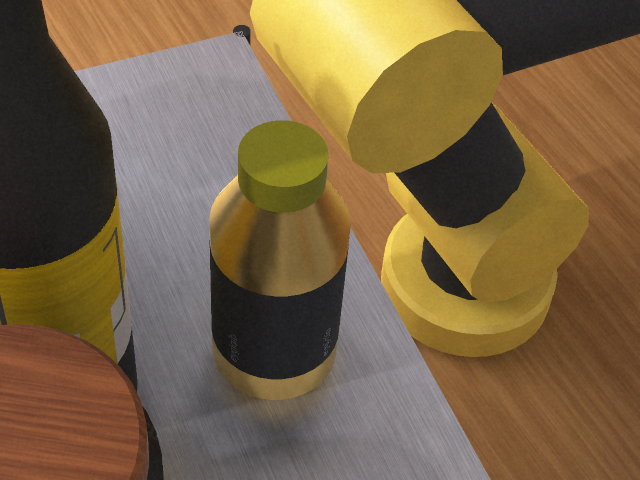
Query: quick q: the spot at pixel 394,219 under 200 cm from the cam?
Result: yes
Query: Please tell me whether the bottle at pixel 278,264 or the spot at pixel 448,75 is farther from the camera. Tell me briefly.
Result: Probably the spot at pixel 448,75.
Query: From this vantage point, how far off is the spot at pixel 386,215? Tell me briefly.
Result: Close to 94.7 cm.
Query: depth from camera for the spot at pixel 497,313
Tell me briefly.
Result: The depth is 85.3 cm.
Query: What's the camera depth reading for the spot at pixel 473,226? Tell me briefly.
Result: Its depth is about 78.2 cm.
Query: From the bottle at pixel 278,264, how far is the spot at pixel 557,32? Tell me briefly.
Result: I get 31.2 cm.
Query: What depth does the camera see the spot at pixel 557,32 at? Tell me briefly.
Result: Roughly 68.5 cm from the viewpoint.
